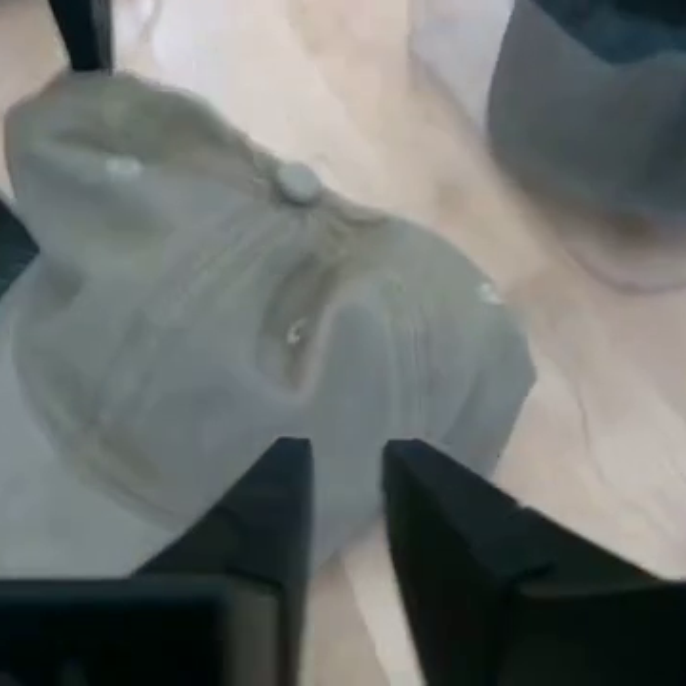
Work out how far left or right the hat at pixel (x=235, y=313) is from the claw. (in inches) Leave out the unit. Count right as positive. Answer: -1.0
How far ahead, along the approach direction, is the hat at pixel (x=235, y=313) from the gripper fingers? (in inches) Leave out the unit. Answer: 2.8
